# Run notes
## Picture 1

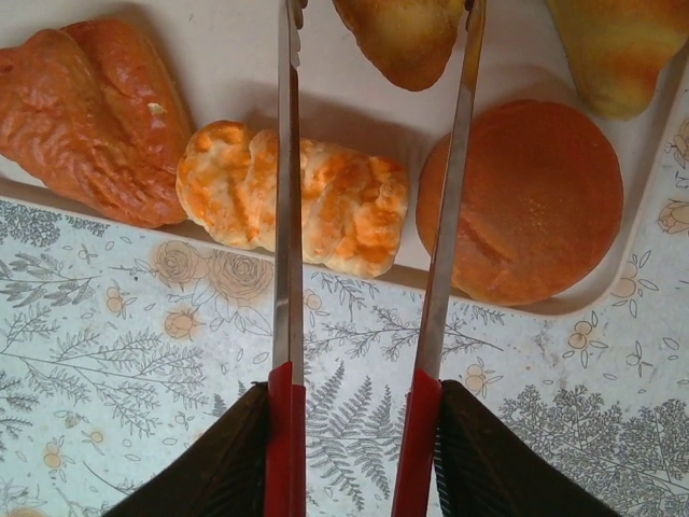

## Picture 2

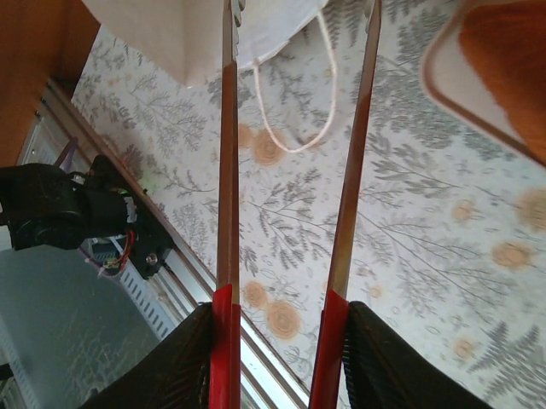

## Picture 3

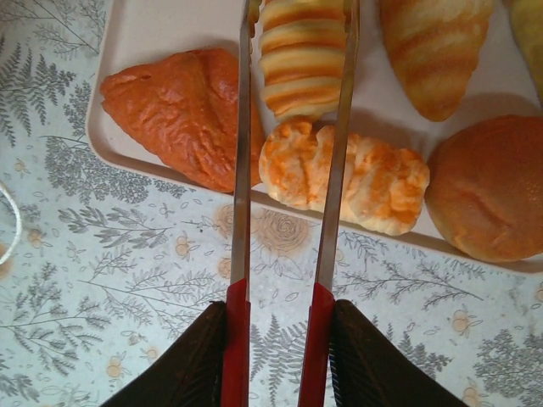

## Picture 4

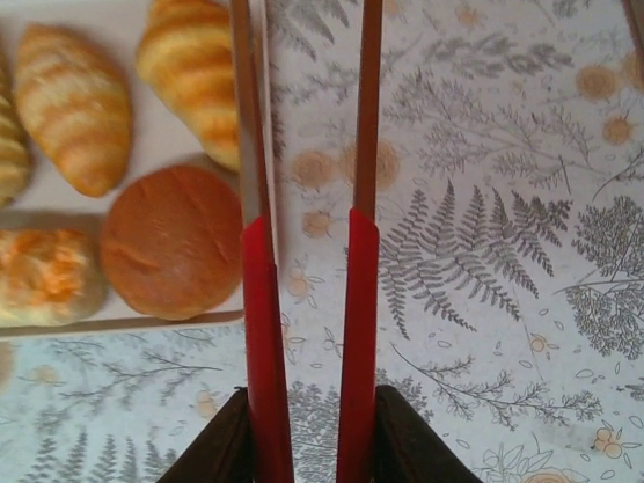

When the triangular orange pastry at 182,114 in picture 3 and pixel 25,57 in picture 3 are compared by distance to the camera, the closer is the triangular orange pastry at 182,114 in picture 3.
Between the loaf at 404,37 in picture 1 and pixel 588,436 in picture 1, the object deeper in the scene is pixel 588,436 in picture 1.
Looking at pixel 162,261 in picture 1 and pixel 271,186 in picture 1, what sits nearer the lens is pixel 271,186 in picture 1.
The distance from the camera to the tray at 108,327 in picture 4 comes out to 279 millimeters.
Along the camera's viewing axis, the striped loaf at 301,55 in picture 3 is 216 millimeters out.
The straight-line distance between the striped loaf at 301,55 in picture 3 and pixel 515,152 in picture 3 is 143 millimeters.
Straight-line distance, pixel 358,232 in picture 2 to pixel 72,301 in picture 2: 485 millimeters.
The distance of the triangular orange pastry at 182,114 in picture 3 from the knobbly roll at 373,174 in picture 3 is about 132 millimeters.
